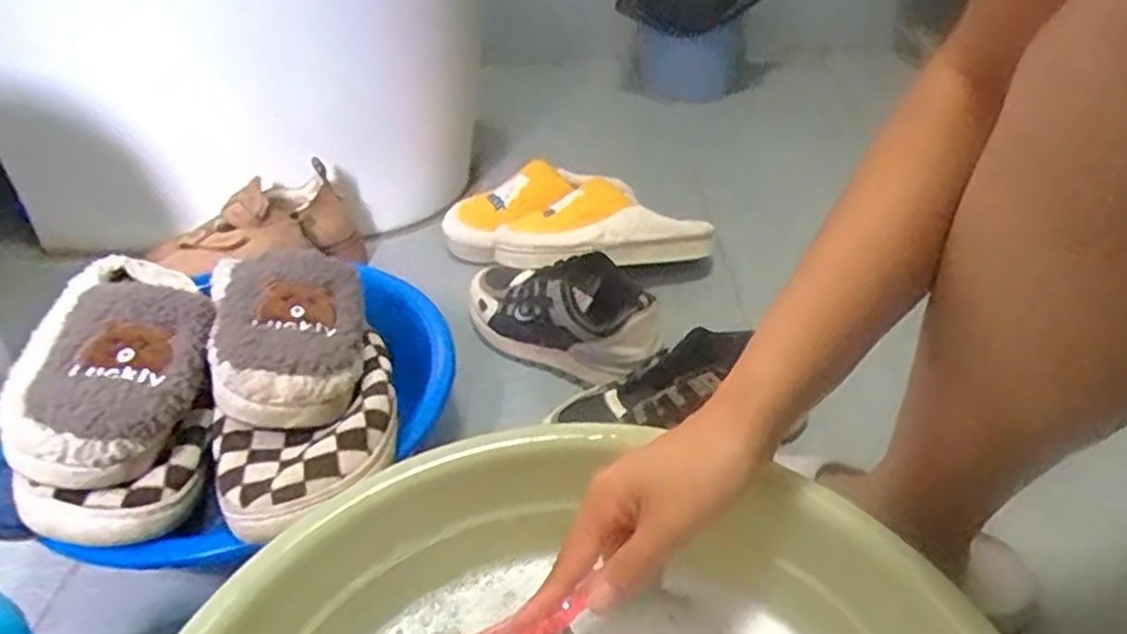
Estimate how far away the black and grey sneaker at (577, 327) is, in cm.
76.1
